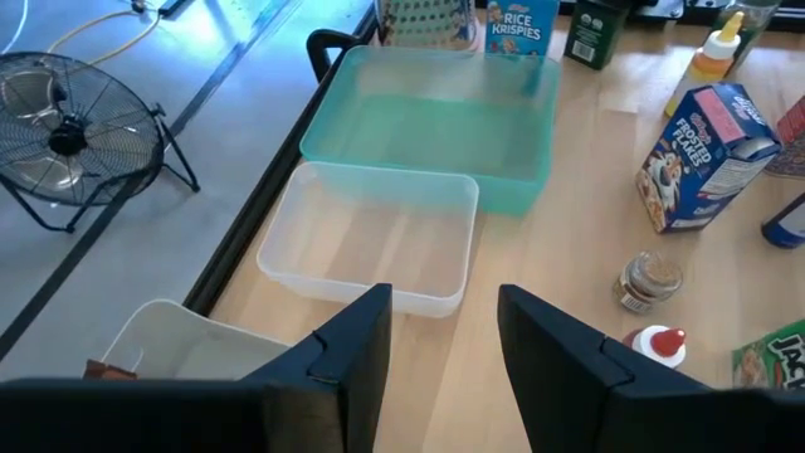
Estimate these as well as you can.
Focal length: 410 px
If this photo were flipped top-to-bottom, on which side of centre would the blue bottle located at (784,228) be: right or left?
Right.

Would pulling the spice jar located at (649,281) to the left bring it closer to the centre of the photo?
Yes.

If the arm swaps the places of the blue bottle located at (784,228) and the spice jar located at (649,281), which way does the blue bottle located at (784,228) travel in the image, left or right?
Left.

